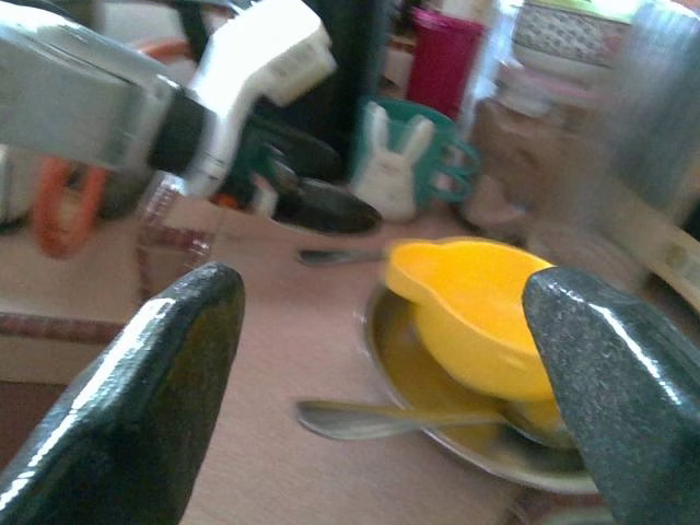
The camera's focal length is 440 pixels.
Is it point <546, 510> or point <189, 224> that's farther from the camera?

I'd go with point <189, 224>.

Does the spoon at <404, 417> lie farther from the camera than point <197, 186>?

no

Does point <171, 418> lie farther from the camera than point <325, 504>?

no

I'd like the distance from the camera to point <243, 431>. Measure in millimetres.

Depth: 211 mm.

